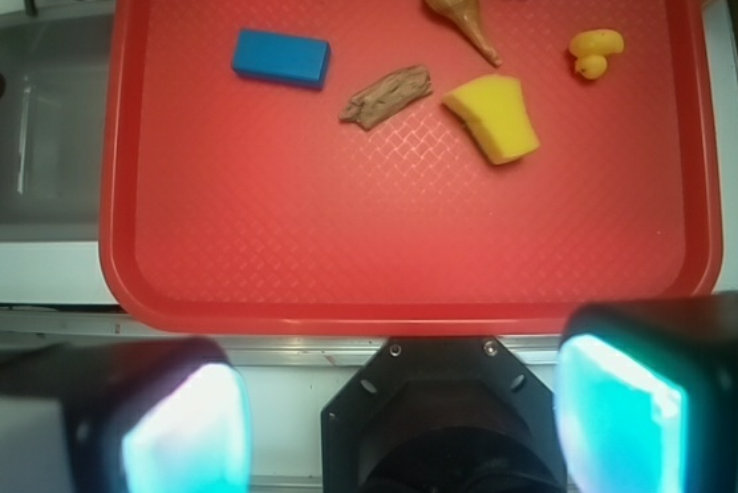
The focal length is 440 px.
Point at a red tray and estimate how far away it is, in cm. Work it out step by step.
Position in the image: (400, 274)
Opposite edges: (108, 114), (710, 114)
Size in the image = 710 - 108 = 602 px
Real size ≈ 40.6 cm
Depth = focal length * real size / size in the image = 440 * 40.6 / 602 = 29.7 cm
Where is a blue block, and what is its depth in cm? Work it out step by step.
Position in the image: (279, 59)
Opposite edges: (235, 50), (327, 66)
Size in the image = sqrt((327 - 235)^2 + (66 - 50)^2) = 93 px
Real size ≈ 6.2 cm
Depth = focal length * real size / size in the image = 440 * 6.2 / 93 = 29.3 cm
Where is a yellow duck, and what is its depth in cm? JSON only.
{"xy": [595, 51], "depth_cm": 27.9}
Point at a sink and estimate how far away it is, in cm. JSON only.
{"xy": [40, 153], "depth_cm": 29.7}
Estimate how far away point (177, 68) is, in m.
0.30
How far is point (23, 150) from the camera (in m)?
0.30
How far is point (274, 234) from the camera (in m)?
0.29
